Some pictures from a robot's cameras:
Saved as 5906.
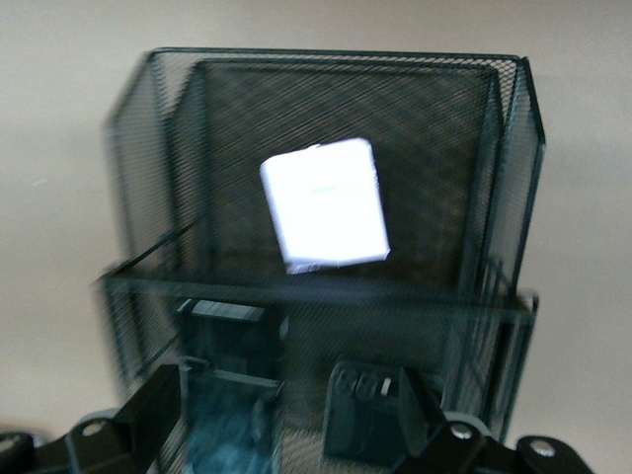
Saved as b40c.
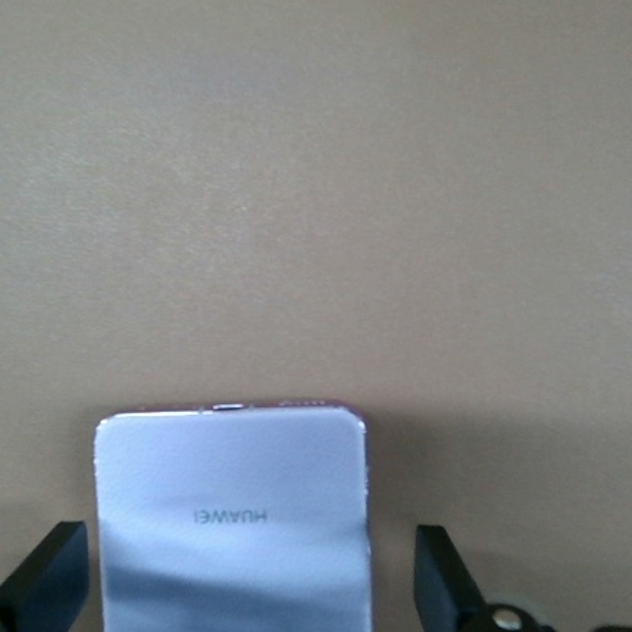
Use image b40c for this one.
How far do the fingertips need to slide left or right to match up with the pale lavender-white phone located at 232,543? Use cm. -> left 0.6
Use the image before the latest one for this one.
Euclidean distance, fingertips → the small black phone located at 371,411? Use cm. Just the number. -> 10.9
